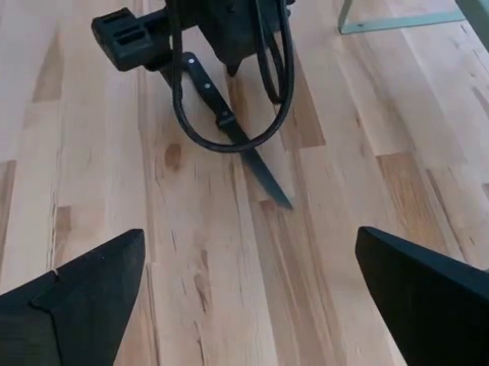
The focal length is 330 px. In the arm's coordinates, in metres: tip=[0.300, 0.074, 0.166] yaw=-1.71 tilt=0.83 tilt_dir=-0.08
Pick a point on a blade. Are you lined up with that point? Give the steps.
Blade: pixel (261, 175)
Where the gripper would land if it went straight down: (252, 304)
Offset right in the image ≈ 0.012 m
Offset up in the image ≈ 0.116 m
Image right, in the arm's axes = (cos(yaw), sin(yaw)) = (cos(-1.71), sin(-1.71)) = (-0.139, -0.990)
Image up, in the arm's axes = (-sin(yaw), cos(yaw)) = (0.990, -0.139)
Move = offset right × image right + offset up × image up = 0.012 × (-0.139, -0.990) + 0.116 × (0.990, -0.139) = (0.113, -0.028) m
Goal = tip + move = (0.300, 0.074) + (0.113, -0.028) = (0.413, 0.046) m
Distance to move = √(0.113² + (-0.028)²) = 0.116 m
Lined up (within 0.02 m)? 0.116 ≥ 0.02, so no
